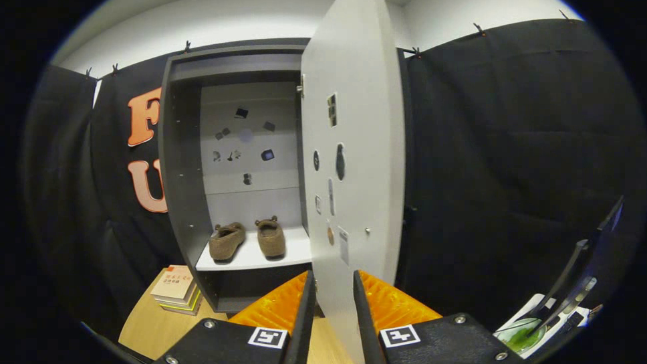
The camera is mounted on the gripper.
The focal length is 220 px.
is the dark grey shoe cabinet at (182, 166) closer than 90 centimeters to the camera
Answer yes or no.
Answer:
Yes.
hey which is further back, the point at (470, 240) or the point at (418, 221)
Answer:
The point at (418, 221).
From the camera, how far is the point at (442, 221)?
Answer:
About 98.0 centimeters.
